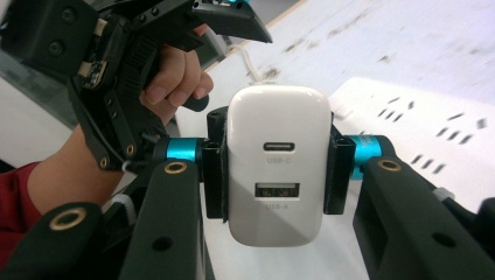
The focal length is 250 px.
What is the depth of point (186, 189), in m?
0.066
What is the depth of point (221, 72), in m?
0.494
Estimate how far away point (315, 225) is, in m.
0.093
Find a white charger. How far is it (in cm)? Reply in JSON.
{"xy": [278, 163], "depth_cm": 8.8}
